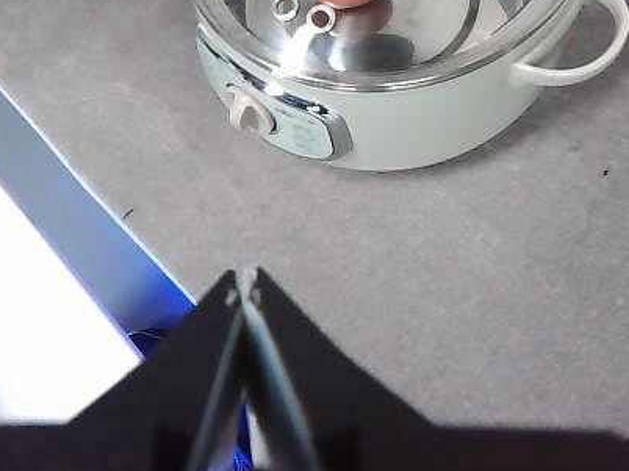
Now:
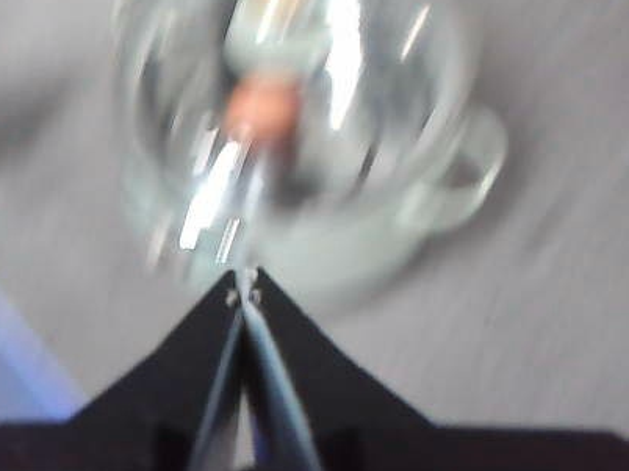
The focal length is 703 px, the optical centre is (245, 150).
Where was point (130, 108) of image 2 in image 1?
out of view
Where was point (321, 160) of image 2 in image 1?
[414, 23]
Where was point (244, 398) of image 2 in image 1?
on the gripper
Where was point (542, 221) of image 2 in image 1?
out of view
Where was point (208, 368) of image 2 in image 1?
on the gripper
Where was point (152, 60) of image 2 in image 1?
out of view
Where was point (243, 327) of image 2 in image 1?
on the gripper
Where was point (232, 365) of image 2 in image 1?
on the gripper
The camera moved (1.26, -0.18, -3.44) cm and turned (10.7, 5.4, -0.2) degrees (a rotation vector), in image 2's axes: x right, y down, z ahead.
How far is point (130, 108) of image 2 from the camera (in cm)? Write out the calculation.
Match in image 1: out of view, so can't triangulate
Estimated depth ~ 49.1 cm
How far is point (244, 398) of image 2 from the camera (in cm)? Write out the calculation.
Match in image 1: it moves with the camera, so can't triangulate
Estimated depth ~ 12.3 cm
